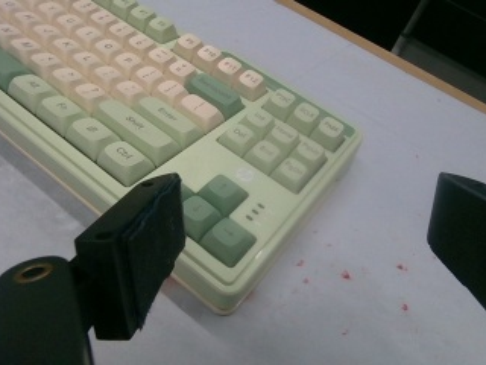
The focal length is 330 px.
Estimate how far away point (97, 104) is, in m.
0.185
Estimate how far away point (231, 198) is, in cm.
16.6
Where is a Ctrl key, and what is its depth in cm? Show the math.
Location: (123, 161)
Edge pixels: (114, 177), (136, 149)
Size in pixels = sqrt((136 - 114)^2 + (177 - 149)^2) = 36 px
Actual size: about 1.7 cm
Depth = focal length * actual size / size in pixels = 330 * 1.7 / 36 = 15.6 cm
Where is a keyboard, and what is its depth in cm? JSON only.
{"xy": [125, 102], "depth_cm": 19.2}
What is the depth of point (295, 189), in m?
0.184
